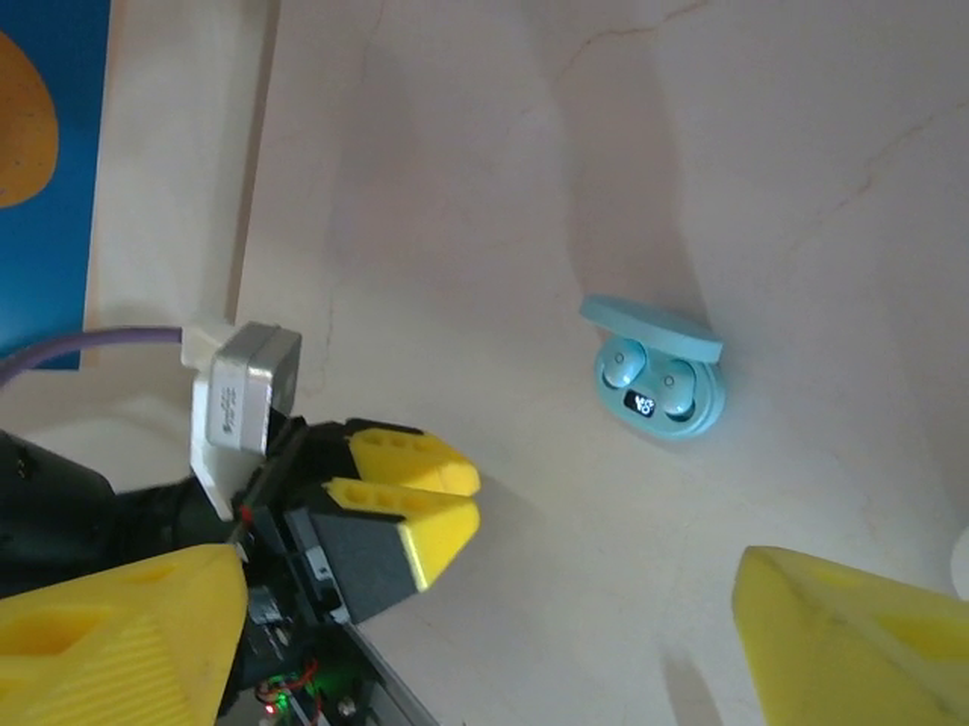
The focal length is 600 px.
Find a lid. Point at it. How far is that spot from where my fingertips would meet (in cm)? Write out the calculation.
Where the fingertips would meet: pixel (490, 575), depth: about 9.4 cm
Lid: pixel (657, 328), depth: about 21.2 cm
Forward = object depth - fingertip depth = 21.2 - 9.4 = 11.8 cm
Right of the fingertips: about 6.1 cm
Down from the fingertips: about -4.6 cm
Distance = sqrt(forward^2 + right^2 + down^2) = sqrt(11.8^2 + 6.1^2 + (-4.6)^2) = 14.1 cm
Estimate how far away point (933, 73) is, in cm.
19.7
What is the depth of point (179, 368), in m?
0.674
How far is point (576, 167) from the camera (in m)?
0.306
